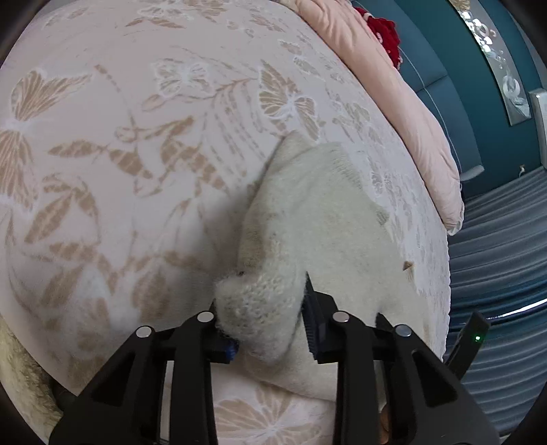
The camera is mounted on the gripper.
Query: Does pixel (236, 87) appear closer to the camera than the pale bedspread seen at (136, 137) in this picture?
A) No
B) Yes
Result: A
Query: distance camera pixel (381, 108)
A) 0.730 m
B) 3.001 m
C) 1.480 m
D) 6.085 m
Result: A
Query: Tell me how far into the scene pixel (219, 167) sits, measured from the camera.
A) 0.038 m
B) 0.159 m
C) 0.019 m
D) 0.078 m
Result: B
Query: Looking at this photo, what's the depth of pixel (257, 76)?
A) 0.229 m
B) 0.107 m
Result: A
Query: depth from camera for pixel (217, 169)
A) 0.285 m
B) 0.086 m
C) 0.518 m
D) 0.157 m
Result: D
